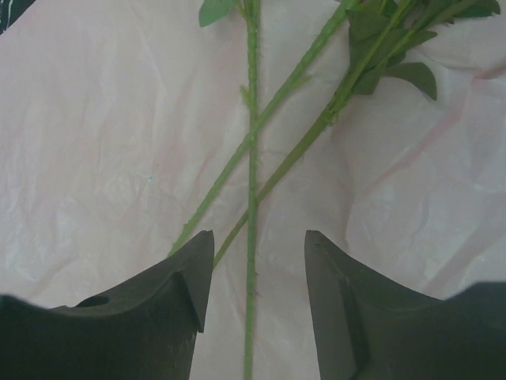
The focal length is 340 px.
For it to be horizontally centred in the picture, the stem @ (337, 17) would have to travel to the left.
In image terms, to be aligned with the gripper, the green leaf @ (414, 71) must travel to the left.
